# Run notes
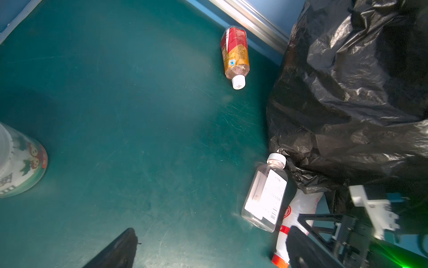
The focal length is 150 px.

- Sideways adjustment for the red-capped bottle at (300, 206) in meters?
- Right by 0.201 metres.
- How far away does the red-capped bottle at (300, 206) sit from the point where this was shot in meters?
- 0.328 metres.
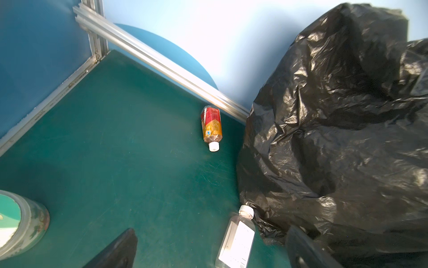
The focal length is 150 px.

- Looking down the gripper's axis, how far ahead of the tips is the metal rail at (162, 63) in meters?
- 0.408 metres.
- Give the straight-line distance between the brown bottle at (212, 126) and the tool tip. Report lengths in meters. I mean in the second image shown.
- 0.367 metres.
